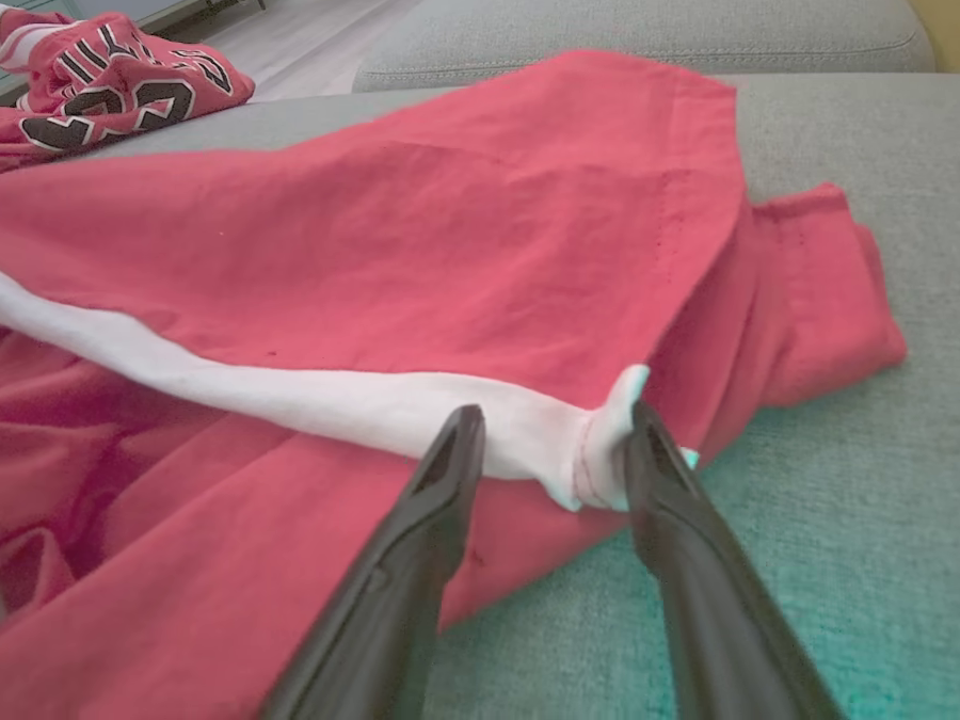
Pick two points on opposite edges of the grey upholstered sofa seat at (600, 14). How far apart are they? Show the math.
True size ≈ 48.2 cm
Opposite edges: (399, 22), (907, 4)
Size in the image = sqrt((907 - 399)^2 + (22 - 4)^2) = 508 px
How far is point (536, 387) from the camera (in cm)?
11.7
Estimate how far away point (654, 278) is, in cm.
12.3
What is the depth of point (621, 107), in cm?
15.9
